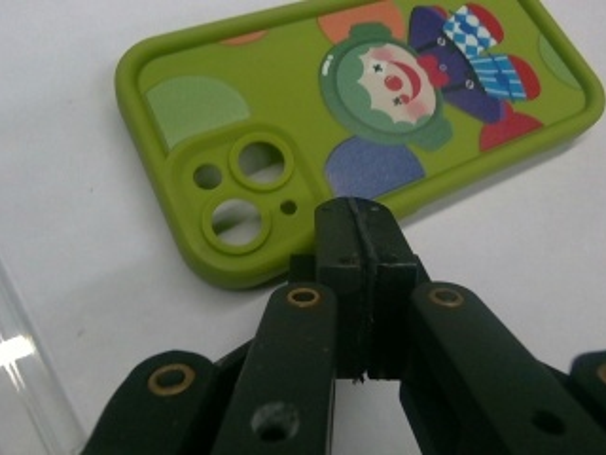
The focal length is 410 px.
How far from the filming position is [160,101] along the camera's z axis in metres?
0.118

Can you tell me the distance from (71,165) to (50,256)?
2.7 centimetres

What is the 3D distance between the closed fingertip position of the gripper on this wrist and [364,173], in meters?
0.021

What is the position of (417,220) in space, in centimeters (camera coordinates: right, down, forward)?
(3.6, -0.2, 12.8)

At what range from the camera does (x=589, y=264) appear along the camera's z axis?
0.440ft

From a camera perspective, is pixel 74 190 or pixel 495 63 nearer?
pixel 74 190

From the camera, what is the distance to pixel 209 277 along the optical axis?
0.108 meters

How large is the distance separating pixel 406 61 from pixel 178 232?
93 mm

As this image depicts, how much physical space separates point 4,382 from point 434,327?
97 millimetres

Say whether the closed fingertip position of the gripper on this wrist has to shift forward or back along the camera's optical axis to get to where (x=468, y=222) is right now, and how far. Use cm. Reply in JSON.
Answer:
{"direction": "forward", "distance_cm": 2.0}

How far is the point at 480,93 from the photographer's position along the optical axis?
0.137 metres

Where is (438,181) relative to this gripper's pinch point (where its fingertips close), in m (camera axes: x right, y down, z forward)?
(0.030, -0.016, 0.012)

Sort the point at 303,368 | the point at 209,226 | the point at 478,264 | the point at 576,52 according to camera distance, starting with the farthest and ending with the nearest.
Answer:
the point at 576,52 → the point at 478,264 → the point at 209,226 → the point at 303,368

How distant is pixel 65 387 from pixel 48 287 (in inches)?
0.99

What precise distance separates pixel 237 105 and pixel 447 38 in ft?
0.261

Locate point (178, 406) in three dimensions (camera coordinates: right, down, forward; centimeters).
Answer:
(-1.6, 2.3, 5.3)

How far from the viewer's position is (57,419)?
3.71 inches

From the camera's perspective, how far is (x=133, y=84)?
0.386ft

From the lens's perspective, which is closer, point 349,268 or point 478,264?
point 349,268

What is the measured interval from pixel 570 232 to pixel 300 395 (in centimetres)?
12.6

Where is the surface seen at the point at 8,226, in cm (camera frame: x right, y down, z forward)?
(-7.7, 0.0, 10.7)

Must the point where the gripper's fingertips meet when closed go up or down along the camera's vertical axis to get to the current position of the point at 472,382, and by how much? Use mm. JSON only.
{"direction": "down", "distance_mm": 18}

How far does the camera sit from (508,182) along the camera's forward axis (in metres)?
0.139

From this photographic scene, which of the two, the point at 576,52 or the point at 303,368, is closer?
the point at 303,368

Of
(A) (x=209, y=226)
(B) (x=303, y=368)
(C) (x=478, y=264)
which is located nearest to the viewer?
(B) (x=303, y=368)

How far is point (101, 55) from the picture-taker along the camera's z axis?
0.129 metres

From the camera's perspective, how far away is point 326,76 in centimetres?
13.0
